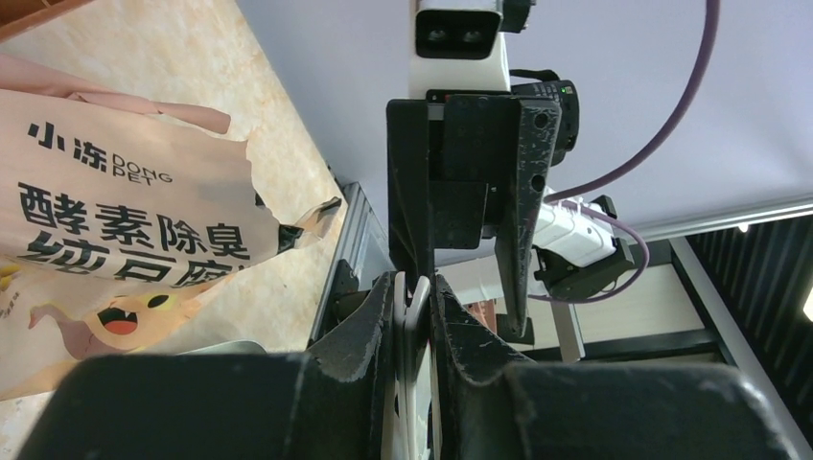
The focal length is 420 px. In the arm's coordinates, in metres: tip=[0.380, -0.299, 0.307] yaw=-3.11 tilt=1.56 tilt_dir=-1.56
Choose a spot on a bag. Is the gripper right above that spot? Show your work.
Bag: pixel (136, 218)
Spot straight below the gripper: (12, 376)
Offset right in the image ≈ -0.039 m (measured in the arm's xy plane; from this camera angle, the point appears right of the landing spot)
Offset up in the image ≈ 0.044 m
Image right, in the arm's axes = (cos(yaw), sin(yaw)) = (cos(-3.11), sin(-3.11)) = (-1.000, -0.032)
Image up, in the arm's axes = (-sin(yaw), cos(yaw)) = (0.032, -1.000)
Move = offset right · image right + offset up · image up = -0.039 · (-1.000, -0.032) + 0.044 · (0.032, -1.000) = (0.040, -0.043) m
Target = tip + move = (0.380, -0.299) + (0.040, -0.043) = (0.420, -0.342) m
Length of the move = √(0.040² + (-0.043)²) = 0.059 m
Lined up (within 0.02 m)? 0.059 ≥ 0.02, so no
